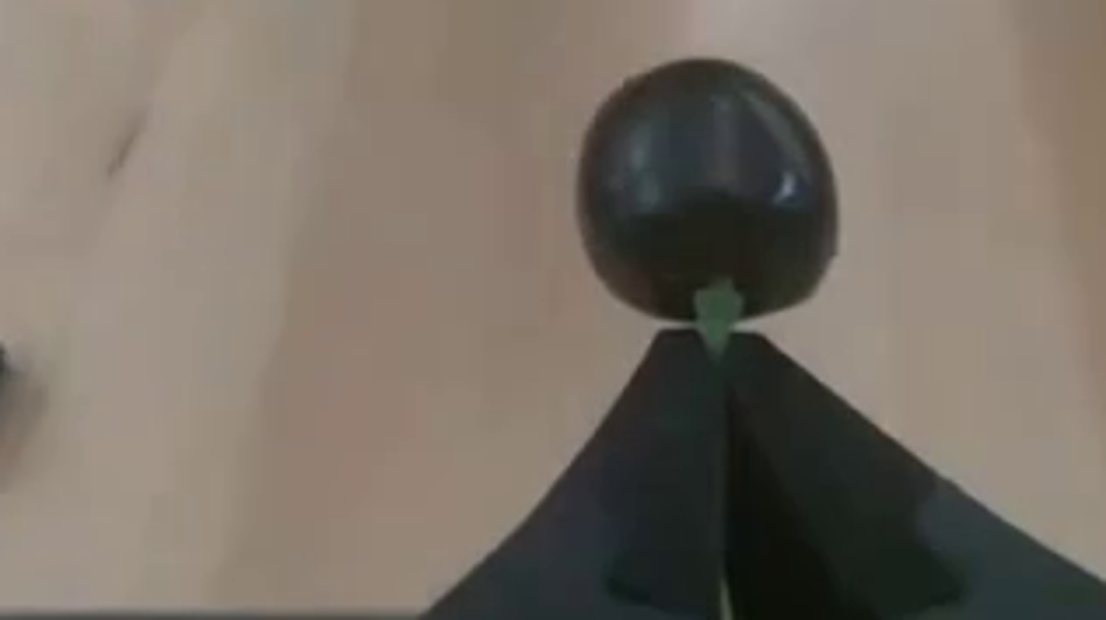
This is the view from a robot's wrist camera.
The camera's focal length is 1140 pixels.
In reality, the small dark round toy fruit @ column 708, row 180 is 26mm wide.
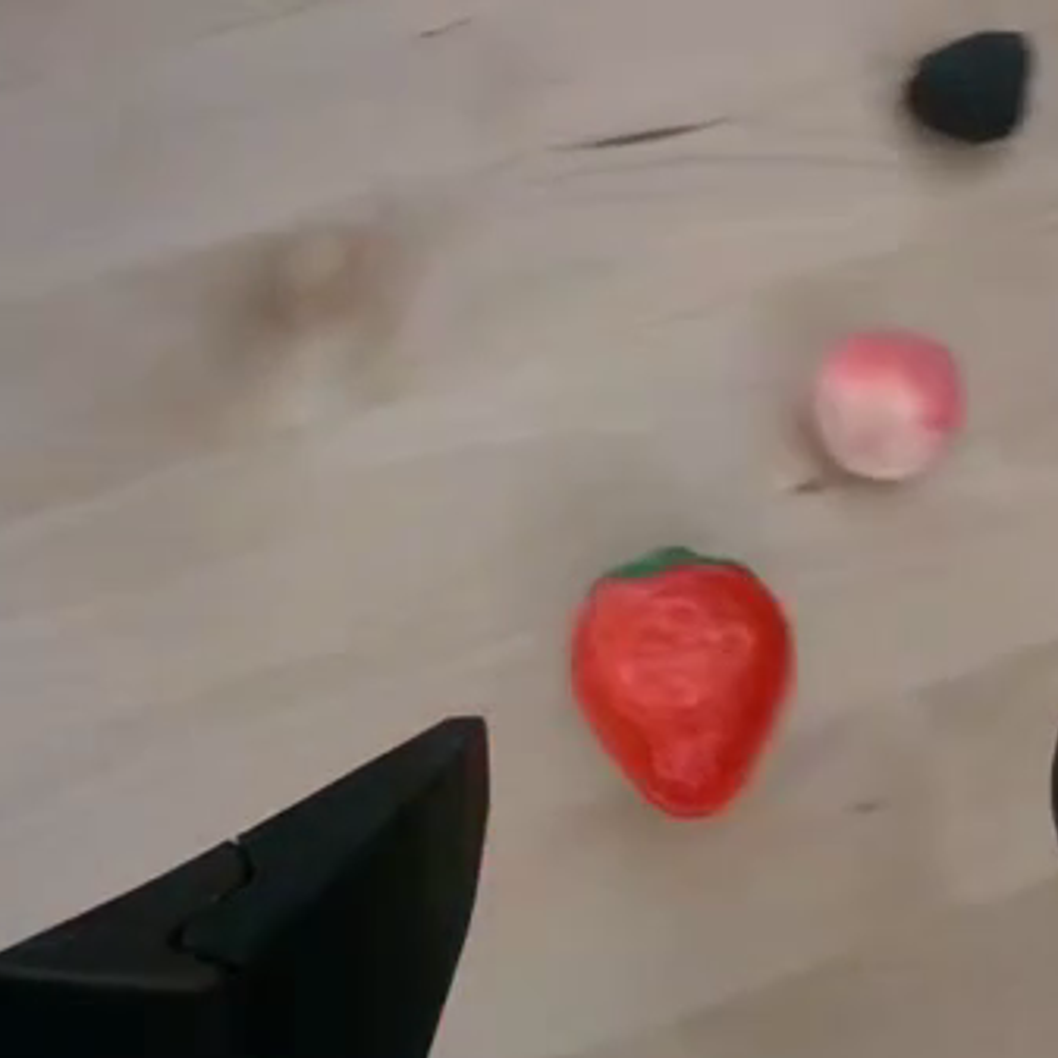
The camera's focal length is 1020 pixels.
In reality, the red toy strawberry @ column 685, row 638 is 39mm wide.
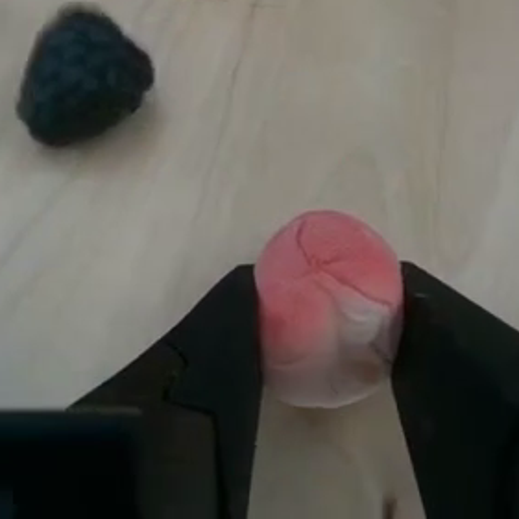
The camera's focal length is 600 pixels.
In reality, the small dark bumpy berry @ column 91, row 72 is 24mm wide.
